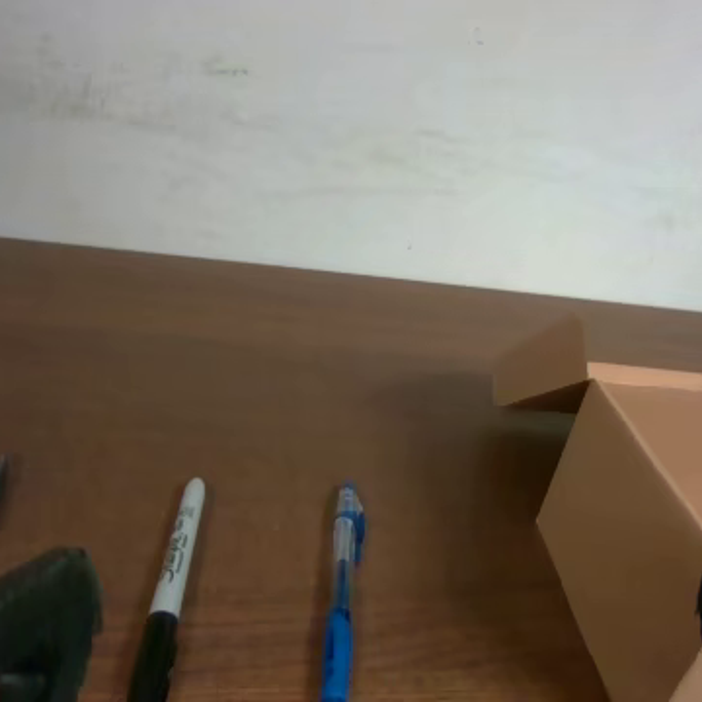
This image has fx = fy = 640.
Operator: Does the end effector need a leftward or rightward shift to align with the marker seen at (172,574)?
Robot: From what I can see, left.
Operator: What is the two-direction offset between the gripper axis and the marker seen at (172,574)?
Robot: It's 10.4cm left and 14.1cm down in the gripper's frame.
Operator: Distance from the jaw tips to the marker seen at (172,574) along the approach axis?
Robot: The marker seen at (172,574) is 13.8cm ahead.
